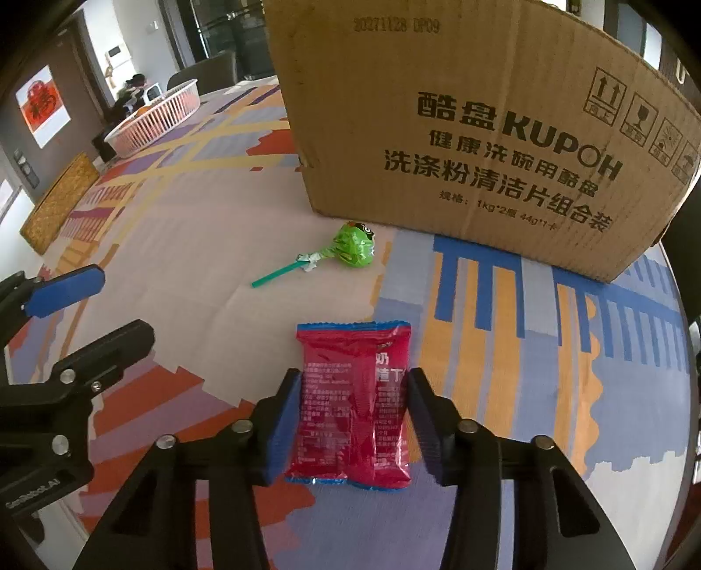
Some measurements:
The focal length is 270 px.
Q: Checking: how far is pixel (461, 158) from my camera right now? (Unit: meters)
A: 0.108 m from the camera.
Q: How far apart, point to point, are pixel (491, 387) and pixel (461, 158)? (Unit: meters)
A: It's about 0.113 m.
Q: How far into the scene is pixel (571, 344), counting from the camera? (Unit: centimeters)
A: Maybe 12.3 cm.
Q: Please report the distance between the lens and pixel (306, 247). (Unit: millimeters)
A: Maybe 171 mm.
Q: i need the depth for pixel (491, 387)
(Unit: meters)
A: Its depth is about 0.120 m.
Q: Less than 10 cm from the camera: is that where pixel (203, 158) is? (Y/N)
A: N.
